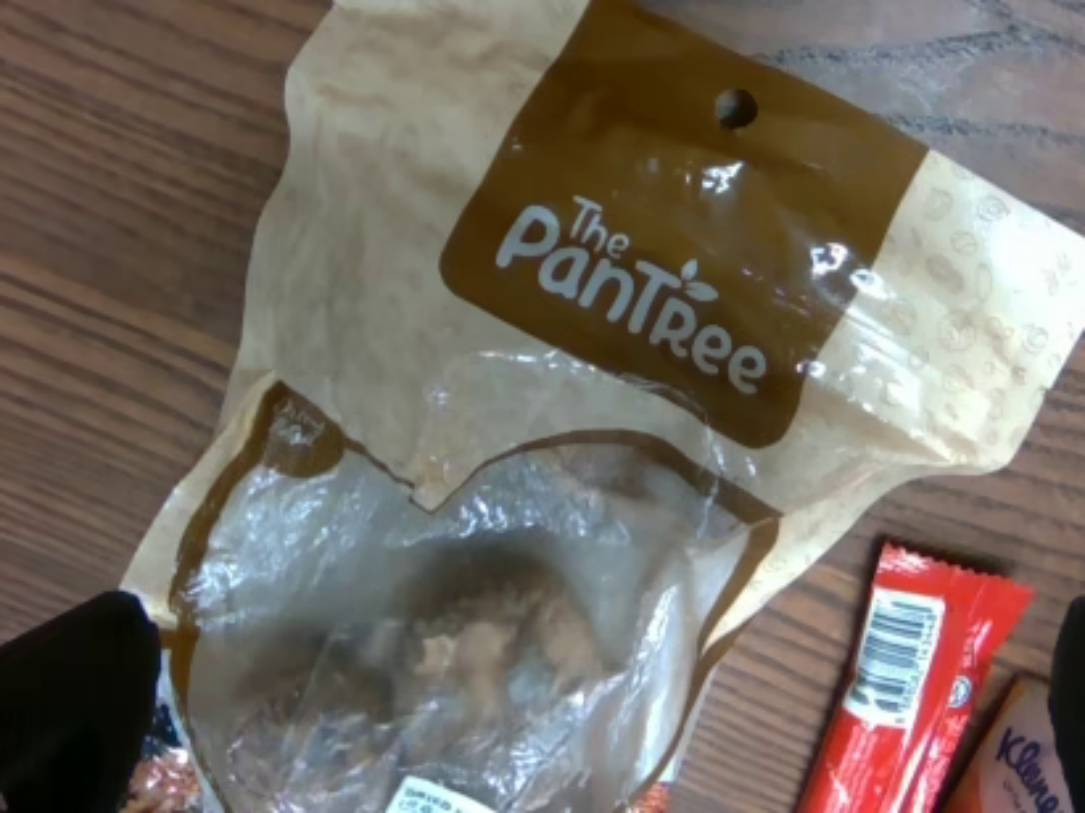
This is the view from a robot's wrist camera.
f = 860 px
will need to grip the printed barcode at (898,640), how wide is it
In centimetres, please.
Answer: 1.5 centimetres
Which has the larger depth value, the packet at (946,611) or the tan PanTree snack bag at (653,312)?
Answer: The packet
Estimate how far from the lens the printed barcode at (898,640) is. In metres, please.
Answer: 0.189 metres
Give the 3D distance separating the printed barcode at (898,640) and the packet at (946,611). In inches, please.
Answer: 0.5 inches
